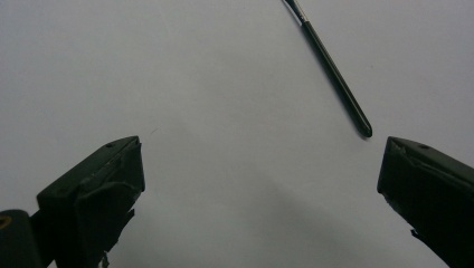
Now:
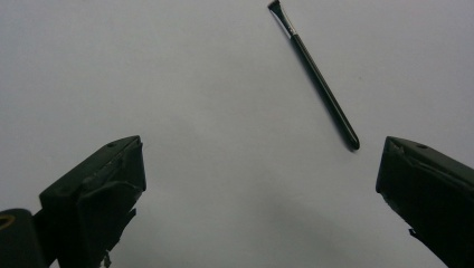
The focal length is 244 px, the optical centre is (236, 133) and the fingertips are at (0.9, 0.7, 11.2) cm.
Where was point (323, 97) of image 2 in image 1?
[336, 86]
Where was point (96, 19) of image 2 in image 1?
[101, 1]
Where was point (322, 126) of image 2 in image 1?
[334, 114]
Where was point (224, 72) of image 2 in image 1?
[232, 59]
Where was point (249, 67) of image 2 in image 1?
[259, 54]
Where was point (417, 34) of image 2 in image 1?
[429, 23]
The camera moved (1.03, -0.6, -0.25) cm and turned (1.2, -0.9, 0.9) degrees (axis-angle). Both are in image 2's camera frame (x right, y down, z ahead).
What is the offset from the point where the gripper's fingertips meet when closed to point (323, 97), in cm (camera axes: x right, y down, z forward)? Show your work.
Same point in image 1: (336, 86)
Lens distortion: small
With the camera's turn undone = (336, 86) rotated by (-1.2, 0.9, -0.9) degrees = (339, 89)
Disparity in x = 339 - 323 = 16 px
Pixels from centre = 339 - 236 = 103 px
Depth = (focal length * move right - pixels from centre * move ahead) / disparity = (244 * 1.03 - 103 * (-0.25)) / 16 = (251.32 - (-25.75)) / 16 = 277.07 / 16 = 17.3 cm
Right of the camera = (x - centre x) * depth / focal length = (323 - 236) * 17.3 / 244 = 6.2 cm
Down from the camera = (y - centre y) * depth / focal length = (97 - 133) * 17.3 / 244 = -2.6 cm
Offset = (right, down, depth) - fingertips = (6.2, -2.6, 17.3) - (0.9, 0.7, 11.2) = (5.3, -3.3, 6.1) cm
Would the fingertips close on that exact spot? no
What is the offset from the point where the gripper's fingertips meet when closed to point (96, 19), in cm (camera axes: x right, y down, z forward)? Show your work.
Same point in image 1: (101, 1)
Lens distortion: small
With the camera's turn undone = (101, 1) rotated by (-1.2, 0.9, -0.9) degrees = (105, 11)
Disparity in x = 105 - 96 = 9 px, too small to triangulate
Depth ≈ 21.9 cm
Right of the camera ≈ -12.7 cm
Down from the camera ≈ -10.4 cm
Offset = (right, down, depth) - fingertips = (-12.7, -10.4, 21.9) - (0.9, 0.7, 11.2) = (-13.6, -11.1, 10.7) cm
Would the fingertips close on that exact spot? no
